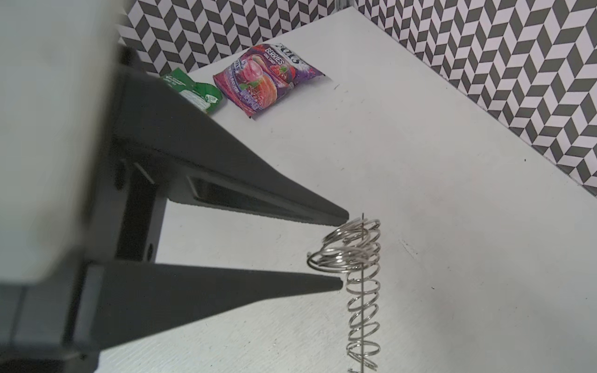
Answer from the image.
[request] How far into the scene is pixel (330, 173), counting from the camera? I need it in millimetres.
[reply] 484
[request] How far away does pixel (494, 283) sit from the point where this was shot? I need it in millimetres.
[reply] 358
[request] What's the distance from my viewpoint to pixel (39, 319)? I need it in millimetres.
[reply] 78
[request] Please tell me the depth of pixel (557, 108) as seen from the camera. I need it in millimetres.
[reply] 404
[request] Distance from camera to pixel (51, 333): does it exceed 40 millimeters? (yes/no)
[reply] Yes
[request] Tell me the distance from the viewpoint to pixel (156, 17). I need it in millimetres.
[reply] 599
